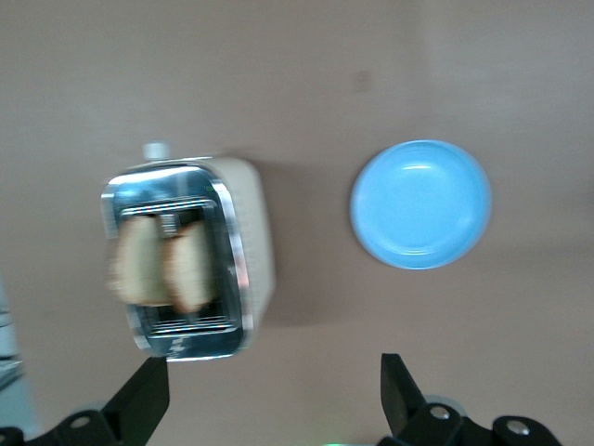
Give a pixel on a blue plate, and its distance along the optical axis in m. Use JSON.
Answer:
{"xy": [421, 205], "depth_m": 0.557}

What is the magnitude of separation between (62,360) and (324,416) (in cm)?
50.9

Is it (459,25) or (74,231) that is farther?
(74,231)

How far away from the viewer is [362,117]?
0.544m

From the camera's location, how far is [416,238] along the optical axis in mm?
568

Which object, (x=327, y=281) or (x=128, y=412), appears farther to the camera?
(x=327, y=281)

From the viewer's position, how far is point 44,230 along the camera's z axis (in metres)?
0.625

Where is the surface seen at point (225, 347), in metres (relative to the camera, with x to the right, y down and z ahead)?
(-0.092, 0.150, 0.448)

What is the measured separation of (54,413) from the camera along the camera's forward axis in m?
0.712

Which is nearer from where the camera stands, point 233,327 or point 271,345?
point 233,327

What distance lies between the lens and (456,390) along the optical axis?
0.629 meters

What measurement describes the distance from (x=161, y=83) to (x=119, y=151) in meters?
0.132

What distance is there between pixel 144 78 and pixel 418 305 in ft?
1.874

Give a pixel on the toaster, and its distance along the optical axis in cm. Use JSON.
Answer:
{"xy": [250, 242], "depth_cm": 46.3}

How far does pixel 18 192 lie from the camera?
24.16 inches

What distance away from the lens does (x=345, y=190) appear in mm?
569

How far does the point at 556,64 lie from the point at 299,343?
0.583m

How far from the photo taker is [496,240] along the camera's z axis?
567 mm

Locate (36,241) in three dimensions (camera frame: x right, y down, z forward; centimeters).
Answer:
(-46.6, 2.5, 63.1)
